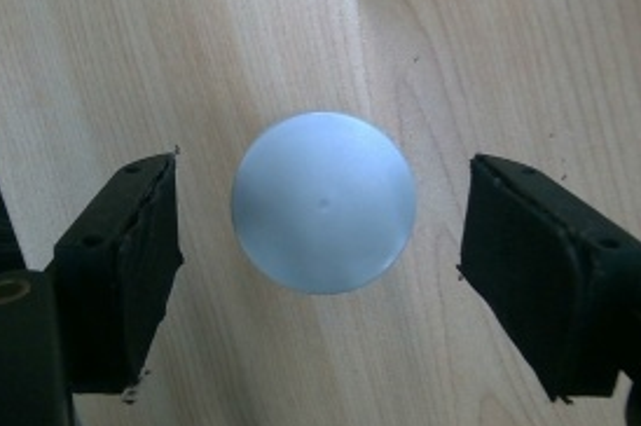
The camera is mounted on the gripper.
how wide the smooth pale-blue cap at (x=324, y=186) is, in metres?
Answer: roughly 0.039 m
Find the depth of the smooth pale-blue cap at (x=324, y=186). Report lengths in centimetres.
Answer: I'd estimate 10.8 cm.
